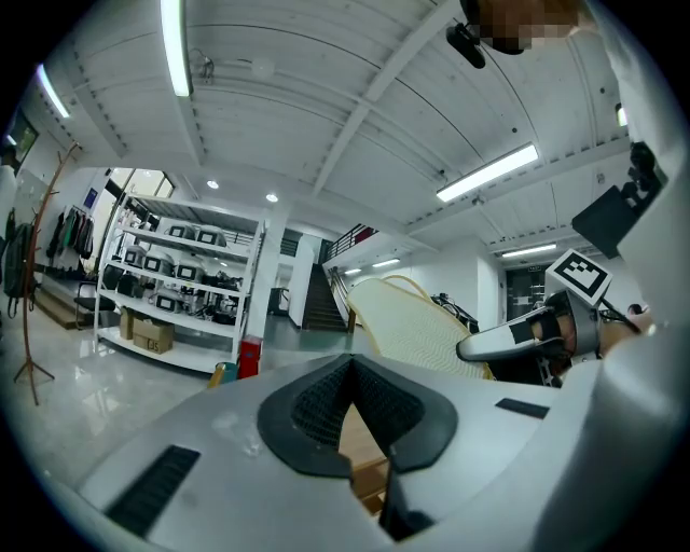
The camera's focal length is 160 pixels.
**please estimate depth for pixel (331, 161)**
Approx. 1737 mm

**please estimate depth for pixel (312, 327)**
Approx. 4237 mm

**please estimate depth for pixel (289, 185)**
Approx. 2249 mm

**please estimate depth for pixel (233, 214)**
Approx. 1493 mm

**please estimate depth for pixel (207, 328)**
Approx. 1308 mm

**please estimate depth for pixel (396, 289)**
Approx. 270 mm

